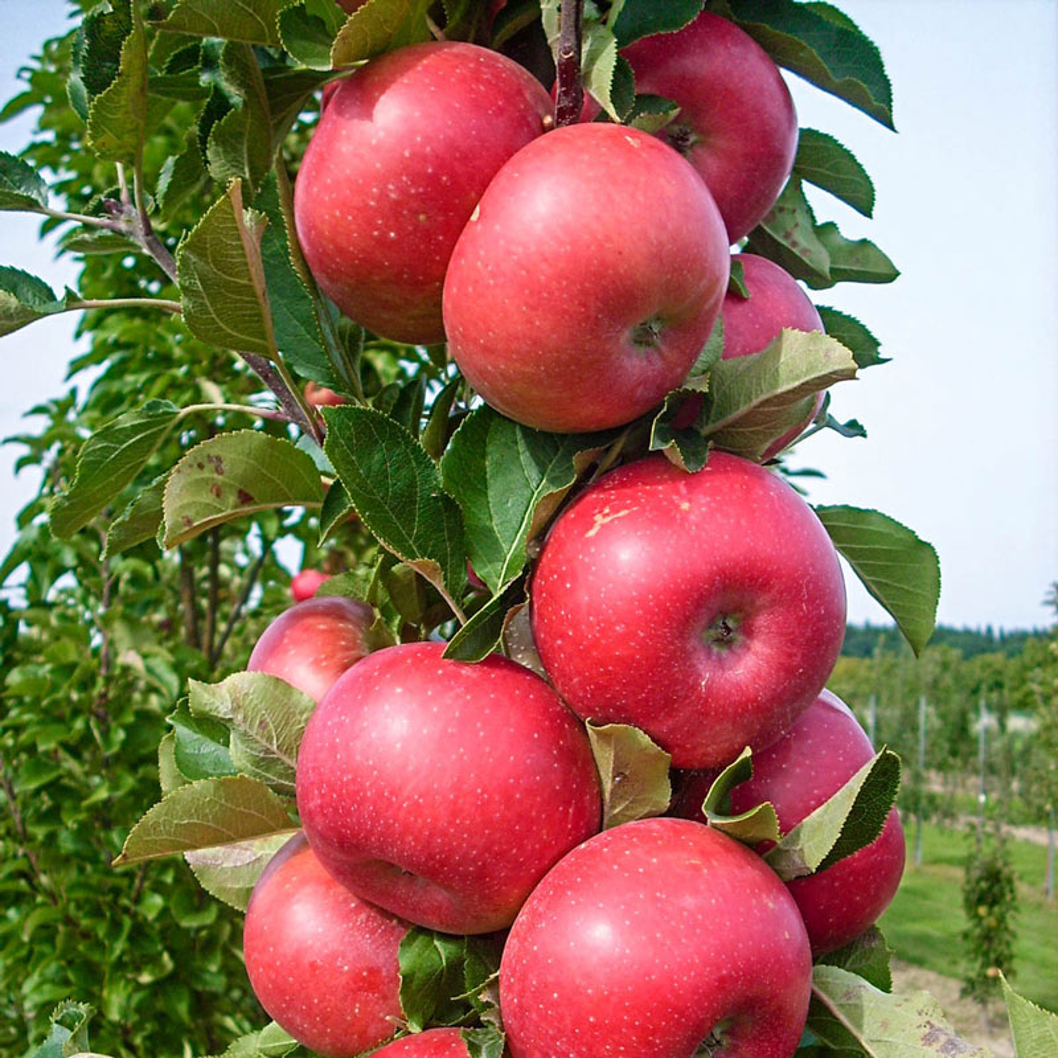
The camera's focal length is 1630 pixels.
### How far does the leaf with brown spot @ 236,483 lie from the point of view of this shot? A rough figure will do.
46 centimeters.

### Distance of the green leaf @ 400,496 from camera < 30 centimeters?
No.

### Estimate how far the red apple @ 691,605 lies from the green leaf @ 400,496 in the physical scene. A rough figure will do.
8 centimeters.

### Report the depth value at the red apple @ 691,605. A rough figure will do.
40 centimeters.

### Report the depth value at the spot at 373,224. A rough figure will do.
41 centimeters.

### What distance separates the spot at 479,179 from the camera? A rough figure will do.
42 centimeters.

